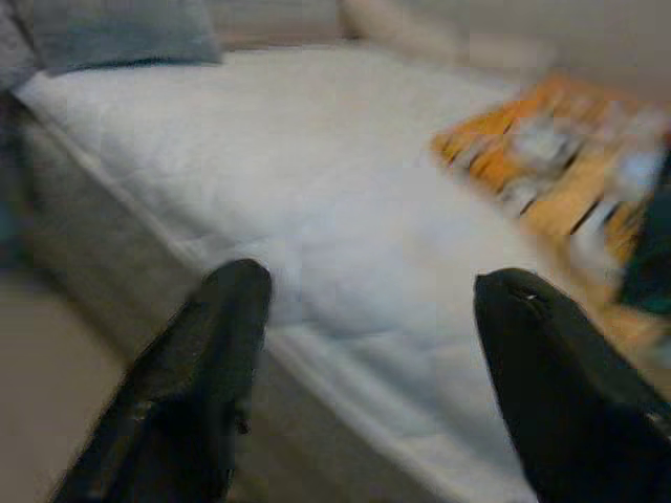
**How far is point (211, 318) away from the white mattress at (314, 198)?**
20.8 inches.

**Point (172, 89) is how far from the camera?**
34.7 inches.

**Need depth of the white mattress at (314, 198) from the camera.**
23.3 inches.

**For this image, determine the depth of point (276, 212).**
22.4 inches.

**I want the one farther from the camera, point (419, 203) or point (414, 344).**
Point (419, 203).

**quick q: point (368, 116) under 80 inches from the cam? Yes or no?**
Yes.

